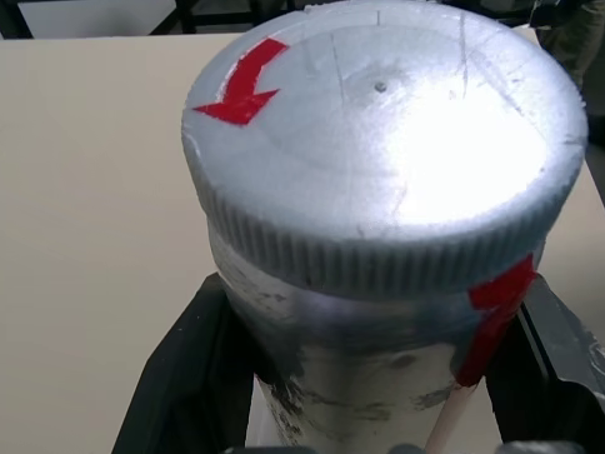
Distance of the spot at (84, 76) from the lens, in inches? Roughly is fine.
Depth: 24 inches.
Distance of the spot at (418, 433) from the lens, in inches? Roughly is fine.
Depth: 4 inches.
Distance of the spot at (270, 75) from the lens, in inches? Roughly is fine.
Depth: 3 inches.
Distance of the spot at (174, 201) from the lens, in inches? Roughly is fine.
Depth: 16 inches.
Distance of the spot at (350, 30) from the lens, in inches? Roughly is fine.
Depth: 3 inches.
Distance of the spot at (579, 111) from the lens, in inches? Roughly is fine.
Depth: 3 inches.
